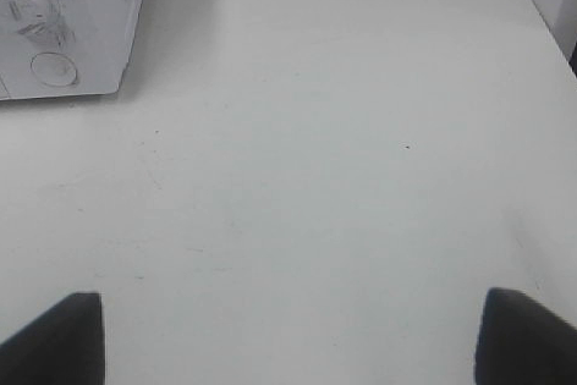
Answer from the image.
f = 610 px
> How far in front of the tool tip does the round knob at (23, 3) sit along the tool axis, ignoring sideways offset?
Still 35.8 centimetres.
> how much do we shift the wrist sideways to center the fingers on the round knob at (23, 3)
18.4 centimetres left.
